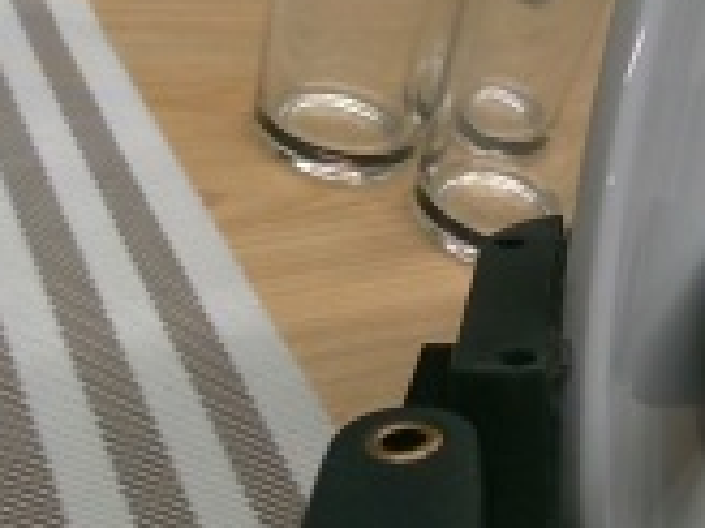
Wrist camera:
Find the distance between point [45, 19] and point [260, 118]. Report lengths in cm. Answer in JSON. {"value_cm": 9.5}
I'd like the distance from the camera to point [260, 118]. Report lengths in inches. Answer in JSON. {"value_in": 12.8}
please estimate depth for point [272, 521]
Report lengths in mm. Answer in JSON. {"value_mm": 209}
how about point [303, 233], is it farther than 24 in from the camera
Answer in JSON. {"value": false}
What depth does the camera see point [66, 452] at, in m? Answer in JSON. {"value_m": 0.215}
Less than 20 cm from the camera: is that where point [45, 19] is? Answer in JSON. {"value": false}
